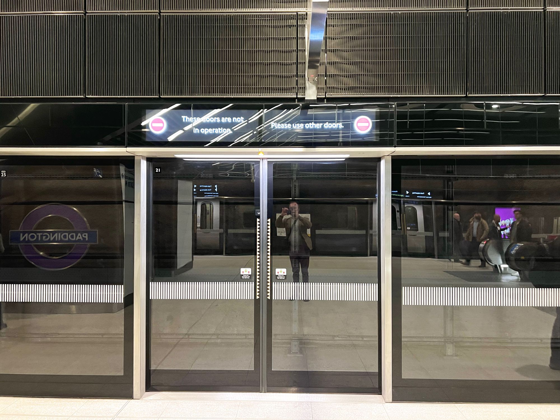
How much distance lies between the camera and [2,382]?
12.3ft

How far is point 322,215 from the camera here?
3.75 metres

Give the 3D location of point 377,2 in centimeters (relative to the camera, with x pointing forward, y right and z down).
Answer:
(364, 96, -204)

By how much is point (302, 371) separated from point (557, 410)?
7.92ft

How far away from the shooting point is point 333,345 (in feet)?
12.3

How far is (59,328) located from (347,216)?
124 inches

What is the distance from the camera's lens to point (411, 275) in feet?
12.0

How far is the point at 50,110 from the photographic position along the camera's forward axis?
11.5ft

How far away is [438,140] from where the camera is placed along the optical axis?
134 inches

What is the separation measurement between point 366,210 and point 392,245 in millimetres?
429

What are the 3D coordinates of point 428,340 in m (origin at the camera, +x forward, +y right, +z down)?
(3.66, 1.47, 1.29)

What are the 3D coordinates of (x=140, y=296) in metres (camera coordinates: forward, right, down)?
(3.69, -1.39, 0.87)

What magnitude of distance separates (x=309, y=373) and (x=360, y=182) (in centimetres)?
200

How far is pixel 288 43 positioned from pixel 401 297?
275 centimetres

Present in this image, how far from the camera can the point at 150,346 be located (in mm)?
3775

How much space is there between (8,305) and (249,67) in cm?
344

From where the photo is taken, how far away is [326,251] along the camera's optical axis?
3.75 metres

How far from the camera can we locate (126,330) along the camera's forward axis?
371 cm
